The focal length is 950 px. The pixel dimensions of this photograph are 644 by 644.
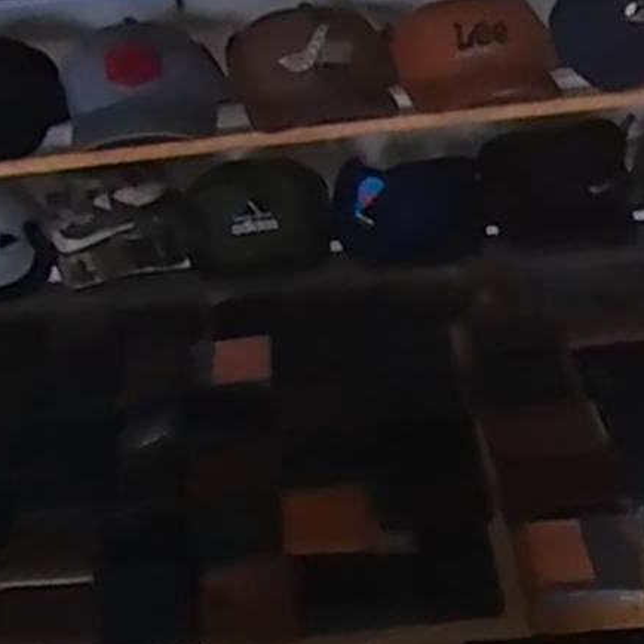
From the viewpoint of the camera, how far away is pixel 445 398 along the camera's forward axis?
4.115 ft

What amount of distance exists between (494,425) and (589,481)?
0.143 m

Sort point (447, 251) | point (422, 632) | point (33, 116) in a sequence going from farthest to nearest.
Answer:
point (447, 251) > point (33, 116) > point (422, 632)

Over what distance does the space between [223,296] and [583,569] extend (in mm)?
651

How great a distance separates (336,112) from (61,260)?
40.2 cm

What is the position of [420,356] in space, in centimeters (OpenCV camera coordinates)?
(13.6, 4.8, 130.5)

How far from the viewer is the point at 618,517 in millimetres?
1107

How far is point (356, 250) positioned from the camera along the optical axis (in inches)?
49.11

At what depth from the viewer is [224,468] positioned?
119.5cm

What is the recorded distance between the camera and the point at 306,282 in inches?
54.16

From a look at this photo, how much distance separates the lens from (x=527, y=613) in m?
1.036

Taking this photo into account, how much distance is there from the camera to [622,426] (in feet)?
3.967

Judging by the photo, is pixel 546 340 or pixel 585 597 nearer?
pixel 585 597

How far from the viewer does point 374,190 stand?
3.838 feet

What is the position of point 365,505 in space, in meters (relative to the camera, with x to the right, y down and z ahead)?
(0.053, 0.221, 1.144)

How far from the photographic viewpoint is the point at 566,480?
1.149 m

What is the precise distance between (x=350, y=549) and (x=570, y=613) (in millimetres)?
253

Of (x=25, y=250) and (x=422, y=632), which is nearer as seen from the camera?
(x=422, y=632)

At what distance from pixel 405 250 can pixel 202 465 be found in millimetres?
385

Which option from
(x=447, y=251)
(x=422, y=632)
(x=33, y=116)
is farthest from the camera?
(x=447, y=251)

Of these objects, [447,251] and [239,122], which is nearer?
[239,122]

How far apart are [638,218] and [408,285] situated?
0.317 m

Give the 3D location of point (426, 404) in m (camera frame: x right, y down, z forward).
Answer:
(0.138, 0.109, 1.249)
